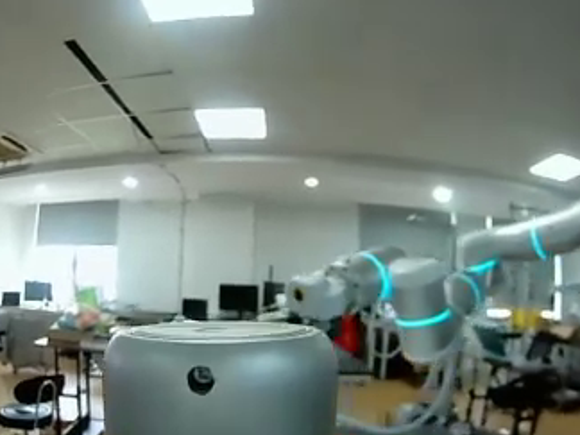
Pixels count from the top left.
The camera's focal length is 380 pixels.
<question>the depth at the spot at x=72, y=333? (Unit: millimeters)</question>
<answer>Roughly 1886 millimeters.</answer>
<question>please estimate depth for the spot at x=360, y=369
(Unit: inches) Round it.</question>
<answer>64 inches, roughly.</answer>
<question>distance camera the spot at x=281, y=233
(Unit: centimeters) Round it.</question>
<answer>About 495 centimeters.</answer>
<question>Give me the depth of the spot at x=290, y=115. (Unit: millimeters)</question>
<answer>3315 millimeters.</answer>
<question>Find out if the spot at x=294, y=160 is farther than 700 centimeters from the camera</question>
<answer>no</answer>
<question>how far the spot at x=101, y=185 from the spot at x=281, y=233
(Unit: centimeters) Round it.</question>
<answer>approx 248 centimeters</answer>
